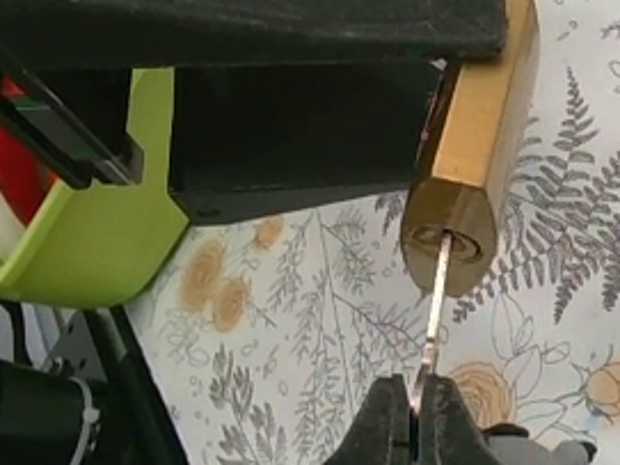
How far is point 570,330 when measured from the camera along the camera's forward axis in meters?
0.269

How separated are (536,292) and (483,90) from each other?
0.508 ft

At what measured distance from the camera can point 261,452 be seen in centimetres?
37.1

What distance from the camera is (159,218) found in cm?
48.4

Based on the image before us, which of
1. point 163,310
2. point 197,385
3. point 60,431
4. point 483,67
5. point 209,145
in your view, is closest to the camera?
point 483,67

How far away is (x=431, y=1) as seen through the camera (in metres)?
0.147

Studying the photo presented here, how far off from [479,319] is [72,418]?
0.813 ft

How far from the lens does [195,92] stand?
0.703 feet

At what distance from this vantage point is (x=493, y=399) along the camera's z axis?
283mm

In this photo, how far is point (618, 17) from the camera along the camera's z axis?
0.307 meters

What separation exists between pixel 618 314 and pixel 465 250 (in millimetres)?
123

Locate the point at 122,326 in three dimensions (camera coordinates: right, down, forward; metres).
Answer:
(-0.104, 0.053, 0.520)

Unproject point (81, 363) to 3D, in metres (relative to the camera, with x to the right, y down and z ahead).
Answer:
(-0.129, 0.075, 0.531)

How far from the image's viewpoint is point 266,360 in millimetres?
395

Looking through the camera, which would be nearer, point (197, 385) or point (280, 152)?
point (280, 152)

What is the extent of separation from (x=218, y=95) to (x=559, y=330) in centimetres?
13.0

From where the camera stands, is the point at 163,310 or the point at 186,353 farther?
the point at 163,310

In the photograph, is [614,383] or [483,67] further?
[614,383]

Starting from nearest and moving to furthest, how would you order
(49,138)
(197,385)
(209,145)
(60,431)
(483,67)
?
1. (483,67)
2. (49,138)
3. (209,145)
4. (197,385)
5. (60,431)

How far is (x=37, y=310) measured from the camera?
61.4 centimetres

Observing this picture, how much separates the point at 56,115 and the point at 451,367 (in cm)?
17.4

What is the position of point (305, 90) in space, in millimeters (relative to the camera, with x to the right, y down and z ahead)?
(-1, -32, 207)

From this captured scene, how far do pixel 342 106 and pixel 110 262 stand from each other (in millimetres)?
304
